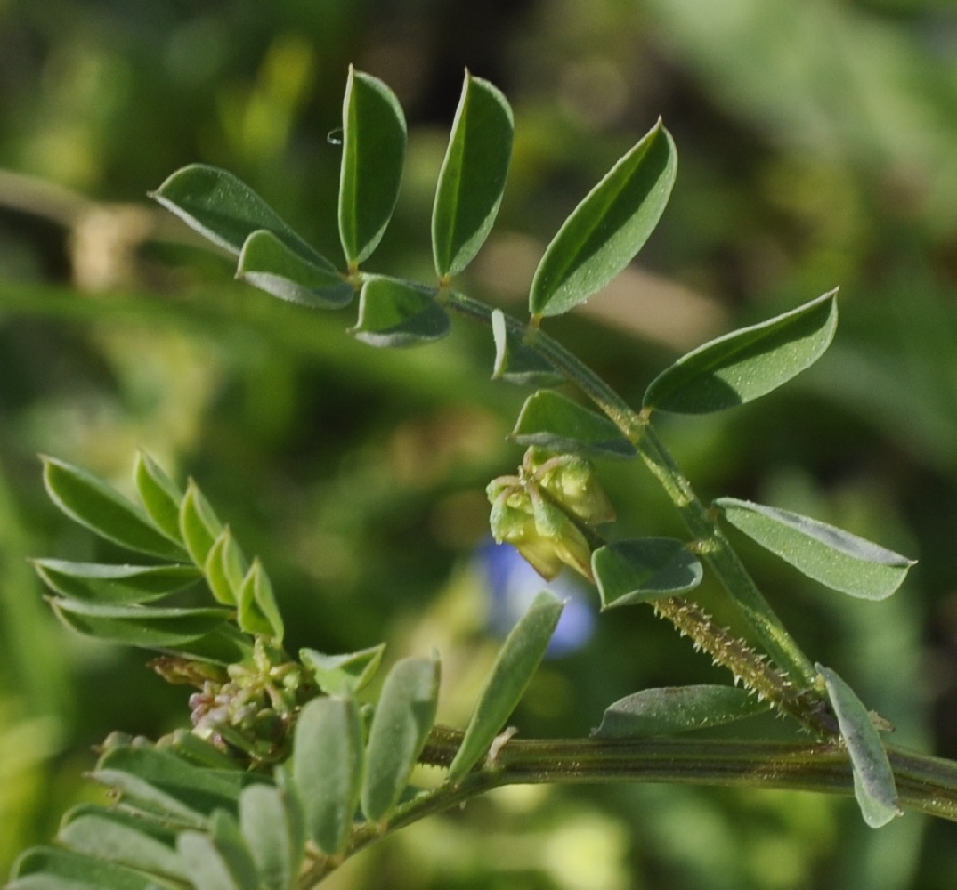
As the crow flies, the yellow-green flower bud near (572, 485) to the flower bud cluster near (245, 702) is 2 centimeters.
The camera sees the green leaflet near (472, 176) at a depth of 13 centimeters.
